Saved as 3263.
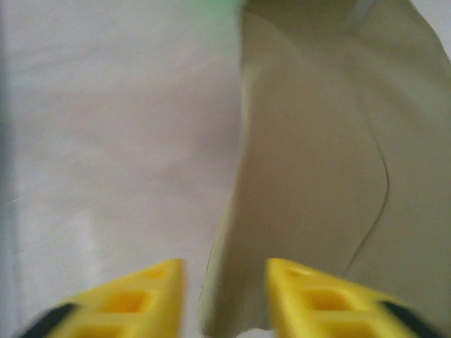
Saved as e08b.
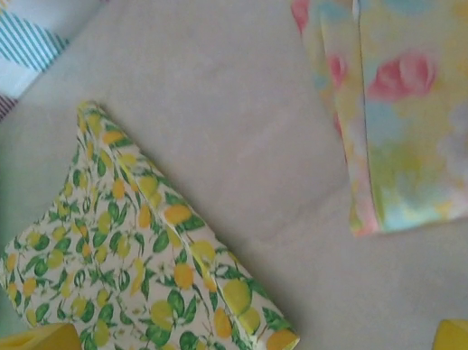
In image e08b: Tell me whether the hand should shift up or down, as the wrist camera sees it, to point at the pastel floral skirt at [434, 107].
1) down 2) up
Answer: 2) up
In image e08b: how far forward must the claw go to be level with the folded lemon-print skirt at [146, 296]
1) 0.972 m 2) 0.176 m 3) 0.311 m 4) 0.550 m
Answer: 2) 0.176 m
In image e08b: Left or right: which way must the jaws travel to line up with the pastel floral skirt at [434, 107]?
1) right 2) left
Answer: 1) right
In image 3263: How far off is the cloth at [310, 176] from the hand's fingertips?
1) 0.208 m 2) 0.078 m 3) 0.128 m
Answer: 1) 0.208 m
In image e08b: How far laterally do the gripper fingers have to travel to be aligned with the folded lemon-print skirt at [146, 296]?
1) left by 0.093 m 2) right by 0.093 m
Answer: 1) left by 0.093 m
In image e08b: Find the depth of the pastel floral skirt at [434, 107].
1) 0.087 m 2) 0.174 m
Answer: 2) 0.174 m
